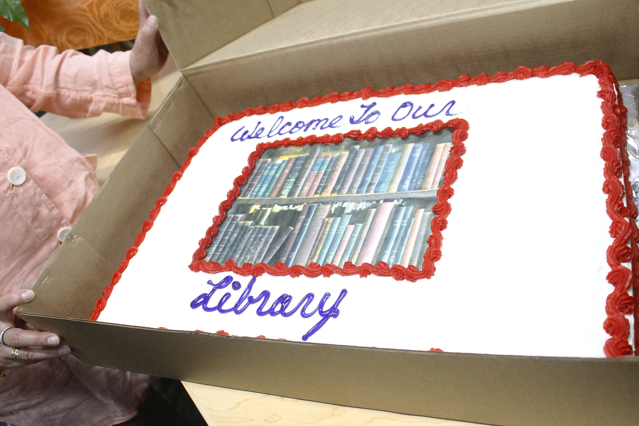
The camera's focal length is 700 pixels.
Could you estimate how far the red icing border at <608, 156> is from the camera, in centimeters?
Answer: 72.6cm
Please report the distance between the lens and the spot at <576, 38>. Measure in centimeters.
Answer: 83.2cm
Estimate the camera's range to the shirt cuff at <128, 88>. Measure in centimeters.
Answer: 108.2cm
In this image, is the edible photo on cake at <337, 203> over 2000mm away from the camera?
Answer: no
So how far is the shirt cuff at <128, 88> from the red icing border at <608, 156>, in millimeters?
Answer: 704mm
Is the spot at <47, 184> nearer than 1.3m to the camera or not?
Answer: yes
